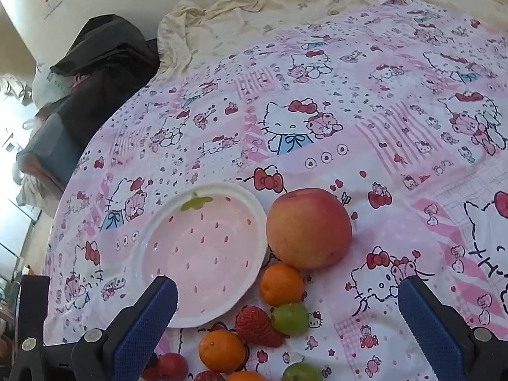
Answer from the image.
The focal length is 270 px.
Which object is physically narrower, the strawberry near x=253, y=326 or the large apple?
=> The strawberry
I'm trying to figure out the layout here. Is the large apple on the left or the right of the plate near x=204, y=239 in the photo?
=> Right
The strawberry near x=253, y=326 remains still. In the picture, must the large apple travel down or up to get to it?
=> Down
